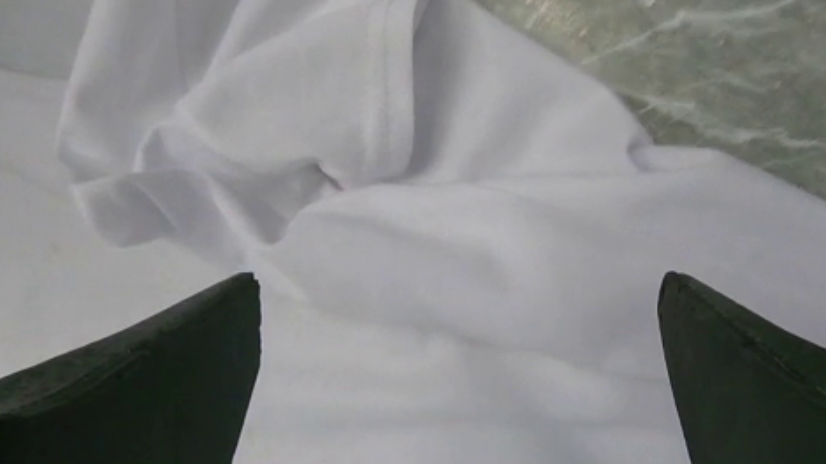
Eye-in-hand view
(1) What's the camera depth reading for the garment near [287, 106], in cm?
Solution: About 24.8 cm.
(2) How far do I need to slide sideways to line up with the garment, in cm?
Solution: Probably 6.6 cm left.
